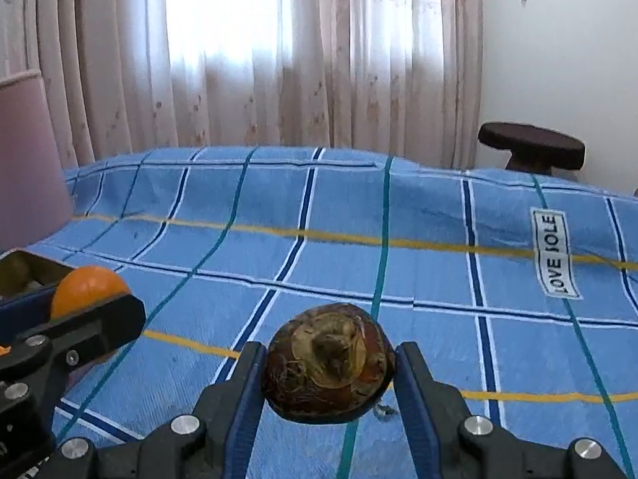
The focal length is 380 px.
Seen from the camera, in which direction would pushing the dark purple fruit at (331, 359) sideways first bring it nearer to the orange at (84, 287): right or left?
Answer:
left
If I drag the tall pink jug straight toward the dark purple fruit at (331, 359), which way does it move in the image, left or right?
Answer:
right
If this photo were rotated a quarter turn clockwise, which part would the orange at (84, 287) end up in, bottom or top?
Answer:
top
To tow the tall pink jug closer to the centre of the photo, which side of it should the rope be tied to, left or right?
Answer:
right
